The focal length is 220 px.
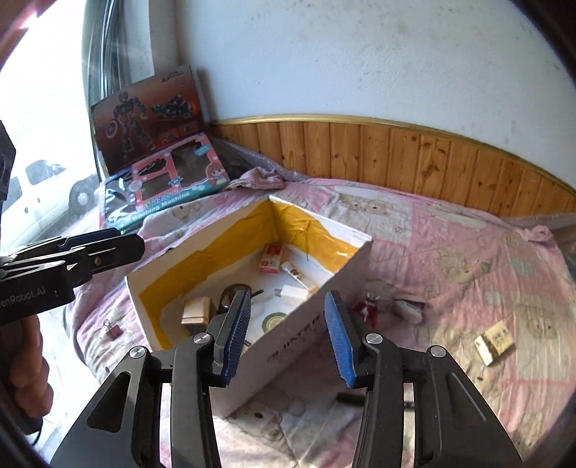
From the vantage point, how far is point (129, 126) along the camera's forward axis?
61.8 cm

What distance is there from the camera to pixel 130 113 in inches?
23.41

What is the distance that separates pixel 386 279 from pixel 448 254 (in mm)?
186

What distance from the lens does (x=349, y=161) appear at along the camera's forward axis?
65.0 centimetres

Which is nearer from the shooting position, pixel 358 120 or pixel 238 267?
pixel 238 267

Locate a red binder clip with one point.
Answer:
(113, 329)

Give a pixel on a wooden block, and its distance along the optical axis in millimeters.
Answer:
(196,310), 311 millimeters

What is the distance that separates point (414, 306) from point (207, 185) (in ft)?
2.103

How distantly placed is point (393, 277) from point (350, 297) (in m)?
0.124

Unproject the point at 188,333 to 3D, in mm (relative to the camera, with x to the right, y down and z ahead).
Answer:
(-163, 160, 323)

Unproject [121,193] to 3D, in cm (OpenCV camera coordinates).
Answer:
(-58.2, -16.2, 62.2)

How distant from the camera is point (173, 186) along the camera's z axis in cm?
65.0

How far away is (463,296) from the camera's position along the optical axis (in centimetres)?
31.2

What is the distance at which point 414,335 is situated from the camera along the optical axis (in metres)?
0.280

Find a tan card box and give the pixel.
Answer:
[495, 342]

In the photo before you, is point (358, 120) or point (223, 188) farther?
point (223, 188)

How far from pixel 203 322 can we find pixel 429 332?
352mm

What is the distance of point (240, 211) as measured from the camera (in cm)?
39.8

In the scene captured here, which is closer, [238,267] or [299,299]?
[299,299]

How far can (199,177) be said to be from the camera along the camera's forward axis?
67.4 cm
